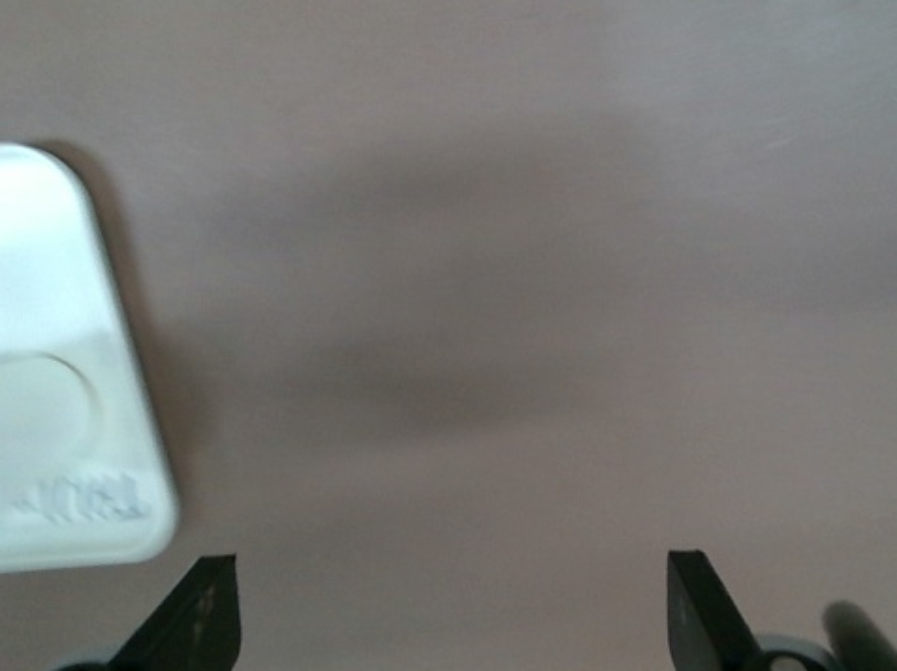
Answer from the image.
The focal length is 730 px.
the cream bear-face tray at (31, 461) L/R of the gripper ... left
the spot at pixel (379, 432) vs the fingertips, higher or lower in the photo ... higher
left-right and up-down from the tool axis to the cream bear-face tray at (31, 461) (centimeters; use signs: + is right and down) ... -20.4, 3.4
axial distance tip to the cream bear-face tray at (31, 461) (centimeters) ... 16.8
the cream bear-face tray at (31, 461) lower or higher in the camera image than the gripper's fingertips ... higher
